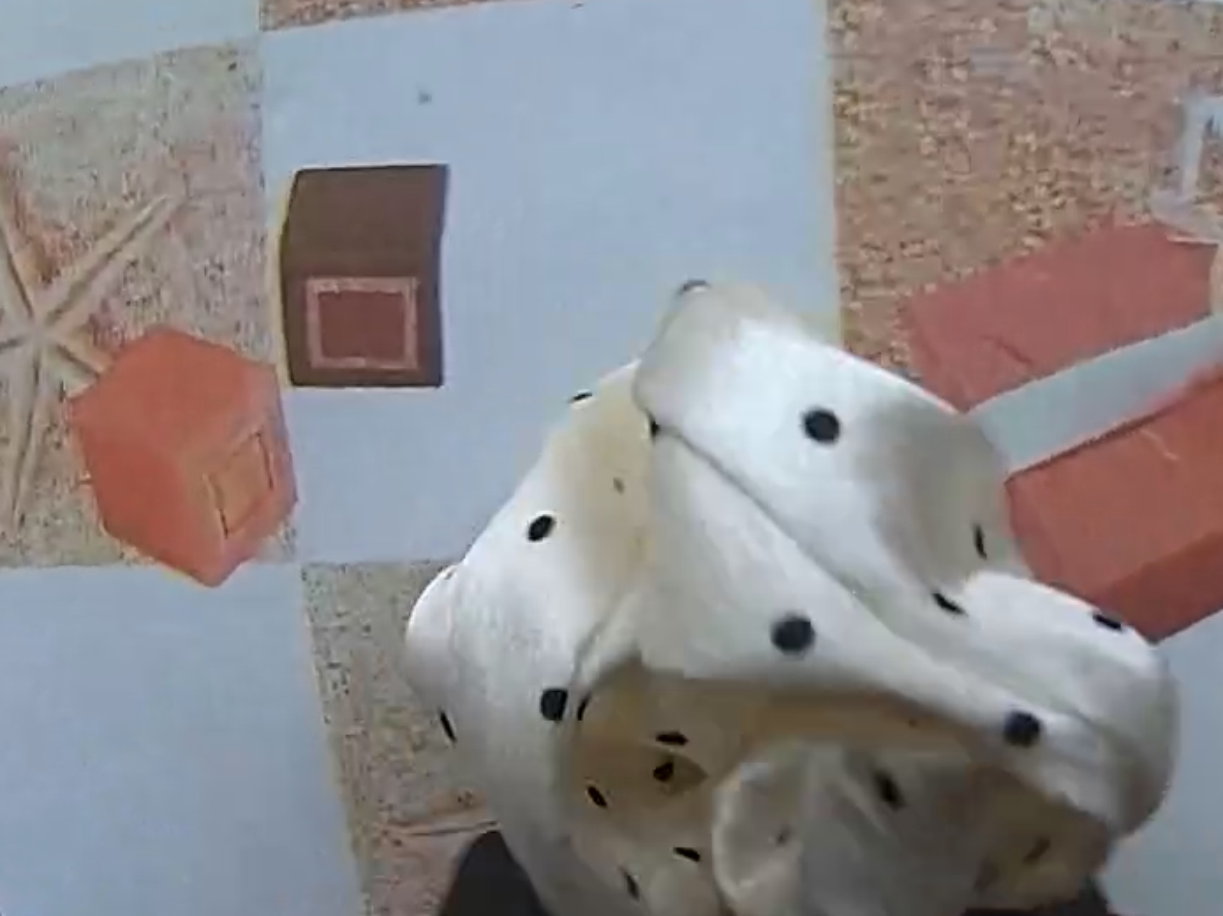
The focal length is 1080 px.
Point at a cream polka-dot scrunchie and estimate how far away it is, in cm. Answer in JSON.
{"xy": [799, 680], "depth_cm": 7.4}
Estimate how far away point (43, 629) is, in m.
0.12
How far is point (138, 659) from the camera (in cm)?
12.2
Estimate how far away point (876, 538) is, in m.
0.08
